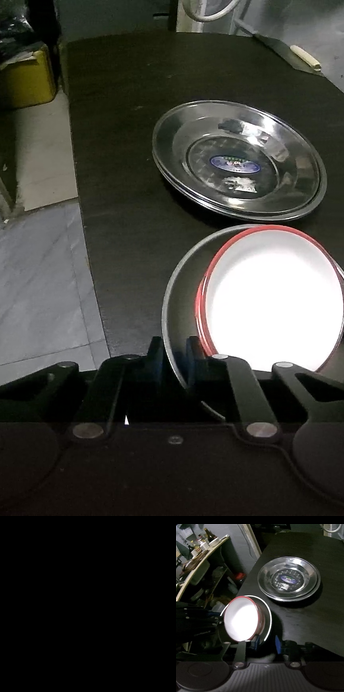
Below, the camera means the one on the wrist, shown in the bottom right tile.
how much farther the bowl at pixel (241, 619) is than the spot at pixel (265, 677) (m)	0.142
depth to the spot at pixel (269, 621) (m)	0.165
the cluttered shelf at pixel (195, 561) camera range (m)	0.691
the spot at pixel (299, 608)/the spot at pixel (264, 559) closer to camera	spot at pixel (299, 608)
